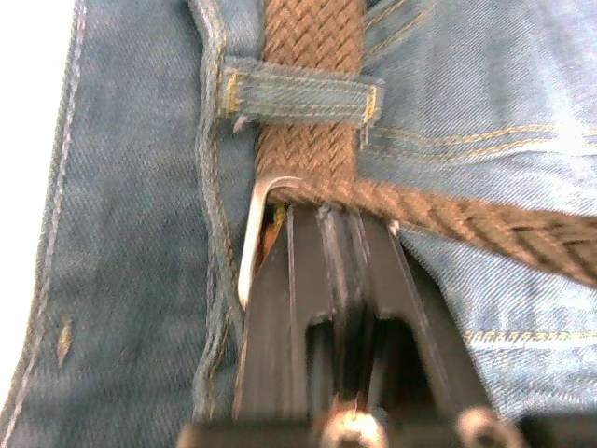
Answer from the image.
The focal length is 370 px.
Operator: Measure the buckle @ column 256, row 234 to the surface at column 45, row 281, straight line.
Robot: 5.0 cm.
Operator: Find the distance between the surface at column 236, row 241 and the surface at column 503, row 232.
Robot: 6.1 cm.
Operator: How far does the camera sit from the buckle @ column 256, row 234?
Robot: 9.3 cm.
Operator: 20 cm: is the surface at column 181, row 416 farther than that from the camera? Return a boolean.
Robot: False
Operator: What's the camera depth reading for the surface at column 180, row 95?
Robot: 10.4 cm.
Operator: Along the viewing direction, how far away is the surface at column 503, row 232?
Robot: 6.3 cm.
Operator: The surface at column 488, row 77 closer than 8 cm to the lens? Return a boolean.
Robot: False
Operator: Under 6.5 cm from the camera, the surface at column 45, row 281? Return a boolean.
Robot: False
